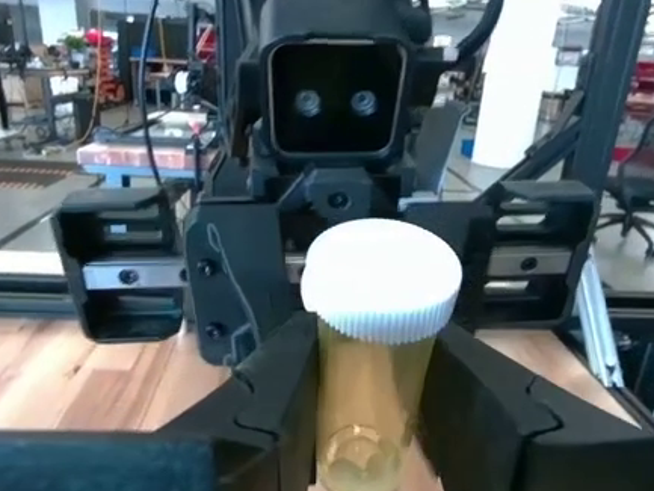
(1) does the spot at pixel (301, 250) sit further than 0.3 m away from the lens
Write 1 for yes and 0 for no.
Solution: 0
